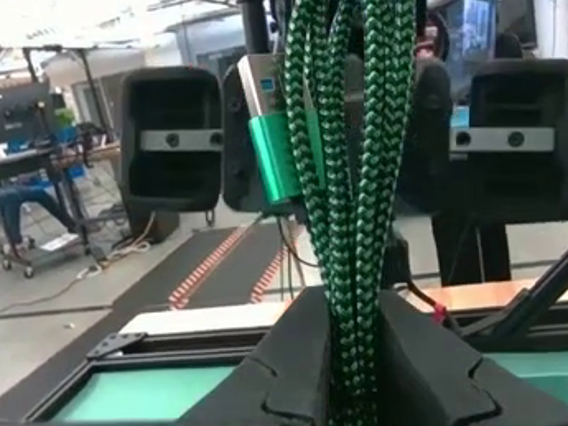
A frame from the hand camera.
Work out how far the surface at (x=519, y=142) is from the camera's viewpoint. 20.9 centimeters
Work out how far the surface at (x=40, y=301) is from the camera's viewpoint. 364.0 centimeters
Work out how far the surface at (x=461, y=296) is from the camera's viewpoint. 63.7 centimeters
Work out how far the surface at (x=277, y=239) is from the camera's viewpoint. 389.9 centimeters
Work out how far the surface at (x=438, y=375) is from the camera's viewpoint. 6.9 centimeters
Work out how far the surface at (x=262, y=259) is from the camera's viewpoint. 357.6 centimeters
